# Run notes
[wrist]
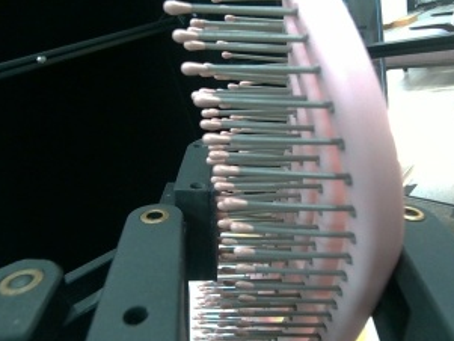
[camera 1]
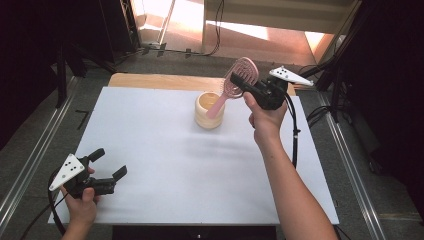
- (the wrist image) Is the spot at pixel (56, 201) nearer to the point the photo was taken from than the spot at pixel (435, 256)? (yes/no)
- No.
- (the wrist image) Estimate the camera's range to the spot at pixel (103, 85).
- ~113.1 cm.
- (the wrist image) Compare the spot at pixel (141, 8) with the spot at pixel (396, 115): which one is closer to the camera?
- The spot at pixel (141, 8).
